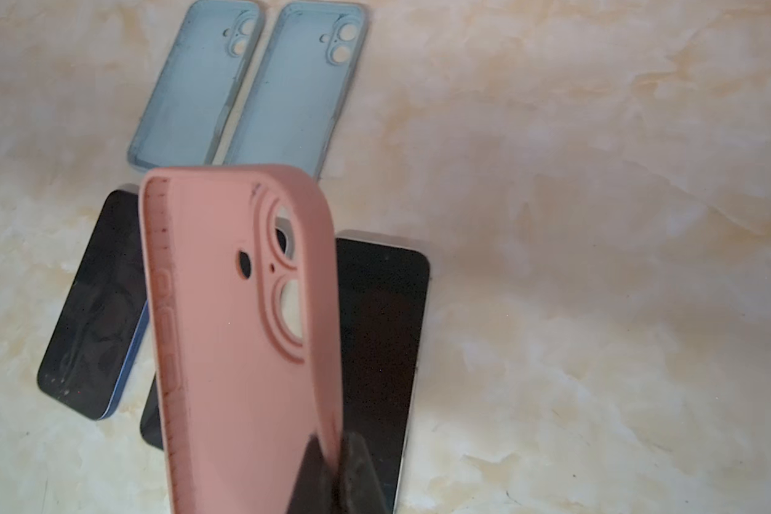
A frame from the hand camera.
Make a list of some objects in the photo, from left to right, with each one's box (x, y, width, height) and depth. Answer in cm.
black smartphone: [37, 189, 111, 231], 29.2 cm
black smartphone: [140, 238, 289, 276], 25.0 cm
light blue phone case: [225, 1, 142, 177], 31.0 cm

